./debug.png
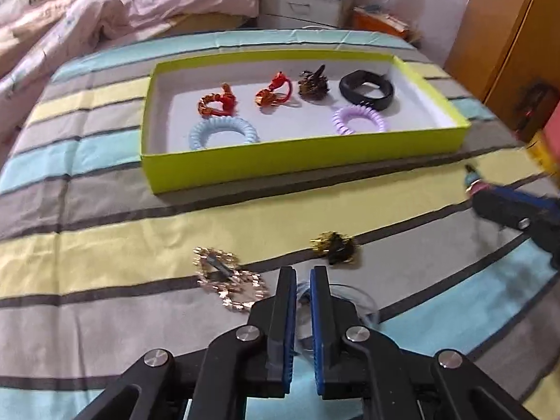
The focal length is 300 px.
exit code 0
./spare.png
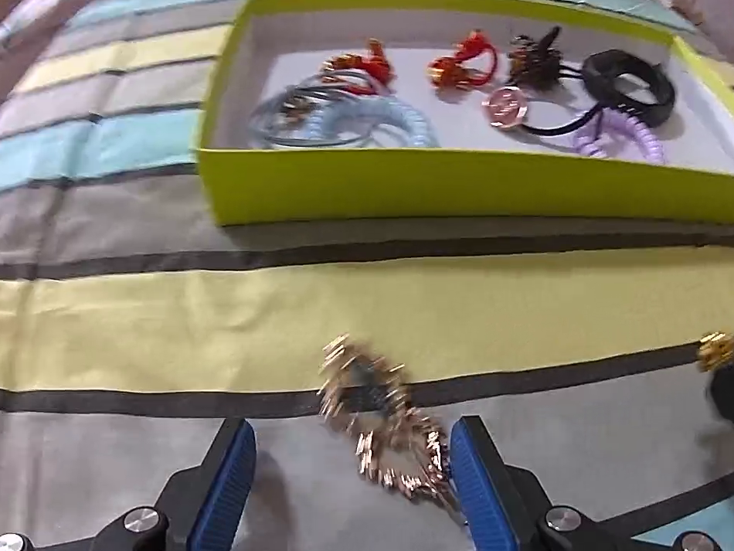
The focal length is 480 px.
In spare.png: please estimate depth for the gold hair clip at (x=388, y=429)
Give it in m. Roughly 0.129 m from the viewpoint.
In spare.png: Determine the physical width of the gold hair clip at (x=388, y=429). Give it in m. Looks like 0.022 m.
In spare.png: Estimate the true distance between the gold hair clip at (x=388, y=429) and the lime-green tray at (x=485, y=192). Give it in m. Close to 0.087 m.
